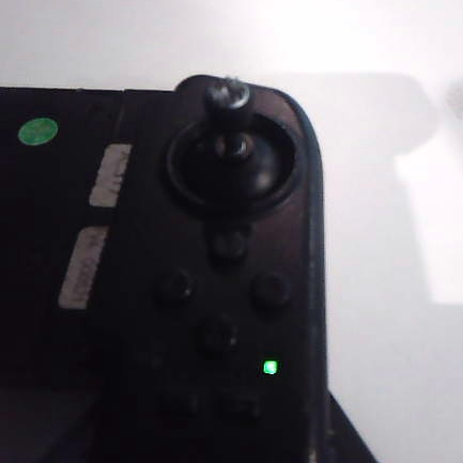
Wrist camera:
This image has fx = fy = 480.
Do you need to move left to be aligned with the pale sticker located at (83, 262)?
Yes
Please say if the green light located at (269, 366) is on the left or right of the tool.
Right
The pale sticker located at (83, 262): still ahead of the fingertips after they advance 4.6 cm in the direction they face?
No
